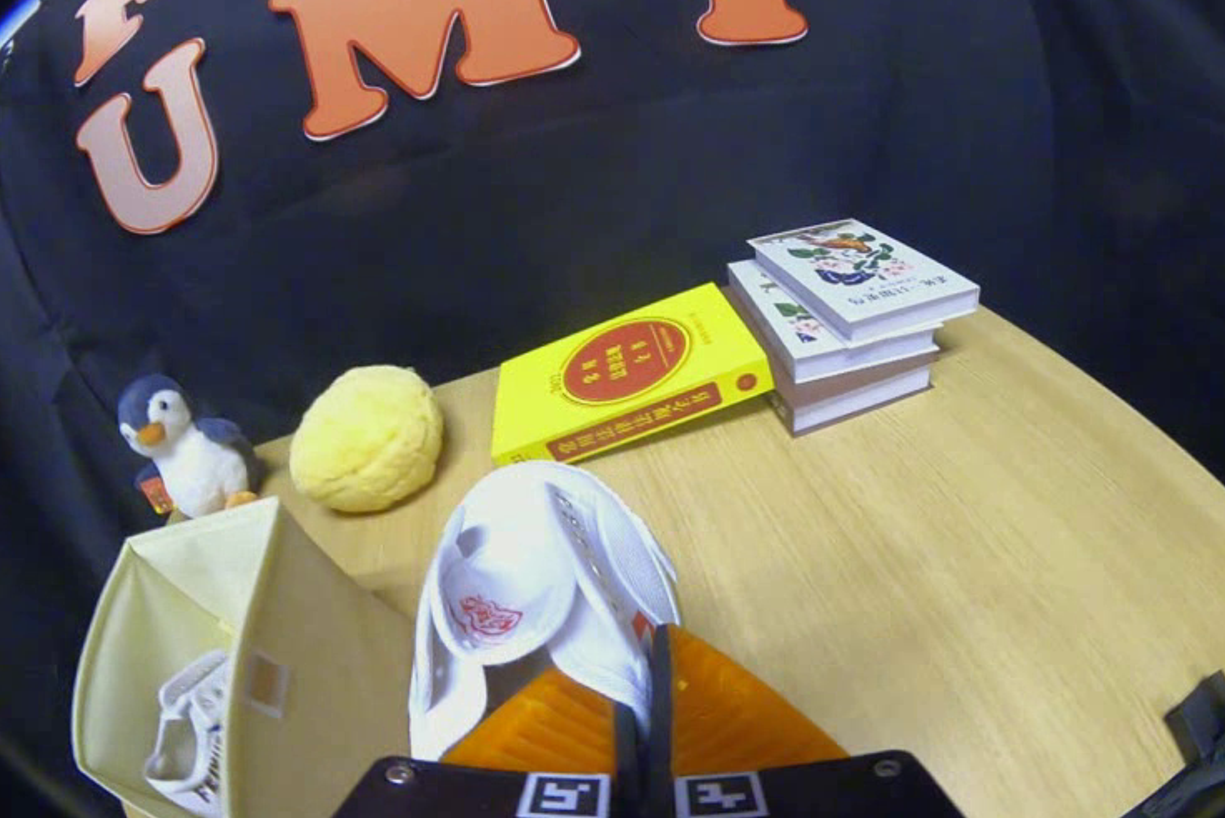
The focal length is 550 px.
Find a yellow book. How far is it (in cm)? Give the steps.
Pixel: (664, 365)
Edges: (493, 428), (751, 332)
Size in pixels = sqrt((751 - 493)^2 + (428 - 332)^2) = 275 px
Physical size: about 26.4 cm
Distance from the camera = focal length * physical size / size in pixels = 550 * 26.4 / 275 = 52.8 cm
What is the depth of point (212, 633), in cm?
31.6
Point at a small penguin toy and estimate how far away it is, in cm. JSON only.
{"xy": [198, 473], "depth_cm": 48.4}
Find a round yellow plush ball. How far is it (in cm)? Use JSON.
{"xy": [368, 437], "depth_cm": 45.2}
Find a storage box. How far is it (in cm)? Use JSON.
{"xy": [220, 582], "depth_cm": 29.8}
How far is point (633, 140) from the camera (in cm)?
60.7
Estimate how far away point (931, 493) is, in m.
0.379
